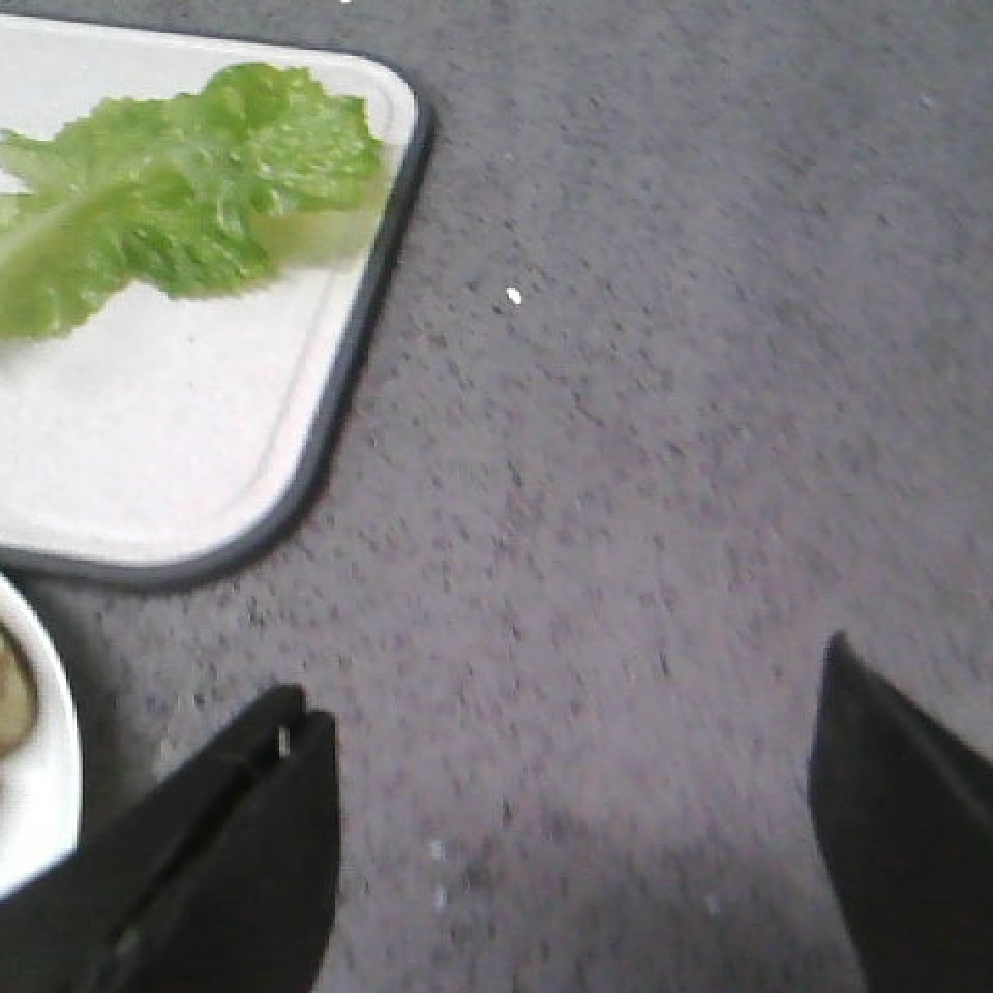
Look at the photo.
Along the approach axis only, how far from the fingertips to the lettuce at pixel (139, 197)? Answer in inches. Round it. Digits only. 10
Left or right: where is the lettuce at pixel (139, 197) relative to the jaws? left
